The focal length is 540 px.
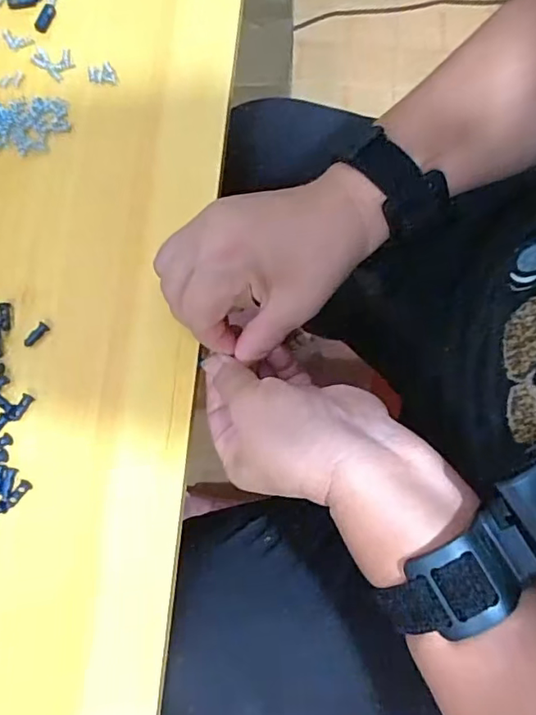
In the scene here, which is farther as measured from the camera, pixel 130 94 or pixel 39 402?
pixel 130 94

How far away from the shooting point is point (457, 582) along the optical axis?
0.22m

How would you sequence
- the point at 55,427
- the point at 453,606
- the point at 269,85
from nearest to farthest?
the point at 453,606 < the point at 55,427 < the point at 269,85

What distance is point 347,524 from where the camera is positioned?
0.816 feet

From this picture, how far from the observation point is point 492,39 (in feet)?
0.86

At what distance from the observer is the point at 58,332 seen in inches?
12.83

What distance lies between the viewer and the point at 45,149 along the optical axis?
353 millimetres

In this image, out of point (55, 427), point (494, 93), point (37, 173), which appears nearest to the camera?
point (494, 93)

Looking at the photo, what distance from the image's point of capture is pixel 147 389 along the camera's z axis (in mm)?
323

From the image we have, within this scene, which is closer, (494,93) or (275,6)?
(494,93)

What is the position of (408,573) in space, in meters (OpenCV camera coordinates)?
(0.059, 0.091, 0.228)

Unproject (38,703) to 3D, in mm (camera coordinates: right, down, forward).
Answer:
(-119, 180, 283)

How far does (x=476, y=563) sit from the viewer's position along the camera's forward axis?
0.722 feet

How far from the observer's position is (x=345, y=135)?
1.443 feet

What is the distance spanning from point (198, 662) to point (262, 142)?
1.215 feet

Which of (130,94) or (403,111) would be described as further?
(130,94)

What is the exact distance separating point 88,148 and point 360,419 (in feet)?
0.81

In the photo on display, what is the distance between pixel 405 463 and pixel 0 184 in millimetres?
303

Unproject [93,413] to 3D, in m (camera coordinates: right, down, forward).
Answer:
(-0.103, 0.033, 0.319)

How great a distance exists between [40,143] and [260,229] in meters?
0.19

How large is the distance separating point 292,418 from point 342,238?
0.10 metres

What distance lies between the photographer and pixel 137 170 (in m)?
0.35

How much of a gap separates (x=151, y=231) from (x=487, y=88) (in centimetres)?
20.2
